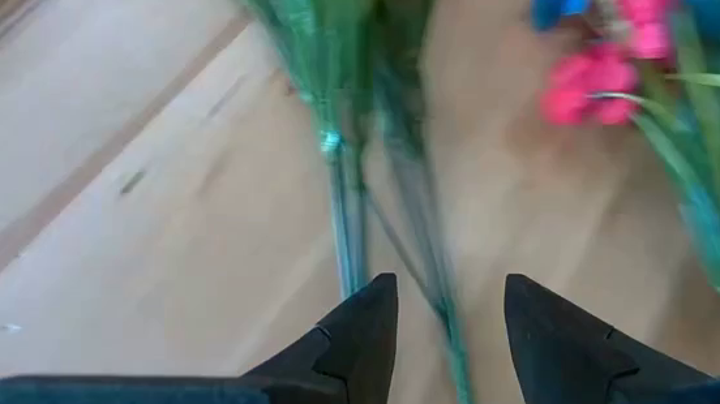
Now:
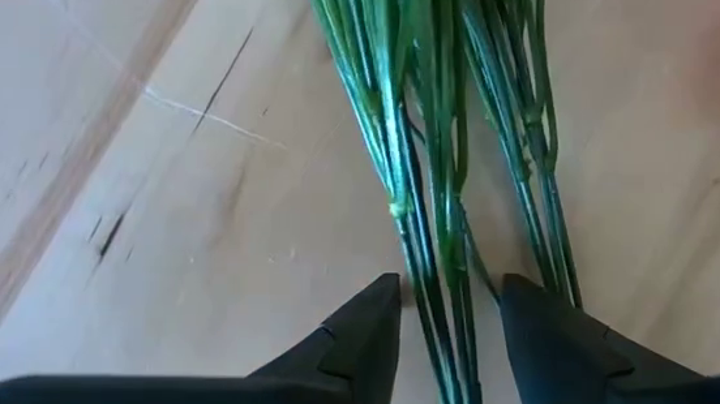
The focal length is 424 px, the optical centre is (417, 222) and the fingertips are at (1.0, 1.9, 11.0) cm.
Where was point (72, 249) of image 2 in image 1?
[104, 187]
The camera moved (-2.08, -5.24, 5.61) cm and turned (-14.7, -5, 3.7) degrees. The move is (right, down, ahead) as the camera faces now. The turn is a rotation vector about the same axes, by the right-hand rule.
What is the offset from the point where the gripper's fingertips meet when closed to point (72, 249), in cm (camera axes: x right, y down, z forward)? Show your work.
Same point in image 1: (104, 187)
Lens distortion: small
Without the rotation = (104, 187) rotated by (14.7, 5, -3.7) degrees = (140, 98)
Shift in y = 98 − 249 = -151 px
Pixels from centre = 98 − 222 = -124 px
Depth = (focal length × move down − pixels from centre × move ahead) ÷ shift = (424 × (-5.24) − (-124) × 5.61) ÷ (-151) = (-2221.76 − (-695.64)) ÷ (-151) = -1526.12 ÷ (-151) = 10.1 cm
Right of the camera = (x − centre x) × depth ÷ focal length = (72 − 417) × 10.1 ÷ 424 = -8.2 cm
Down from the camera = (y − centre y) × depth ÷ focal length = (249 − 222) × 10.1 ÷ 424 = 0.6 cm
Offset = (right, down, depth) − fingertips = (-8.2, 0.6, 10.1) − (1.0, 1.9, 11.0) = (-9.2, -1.3, -0.9) cm
Between the fingers? no
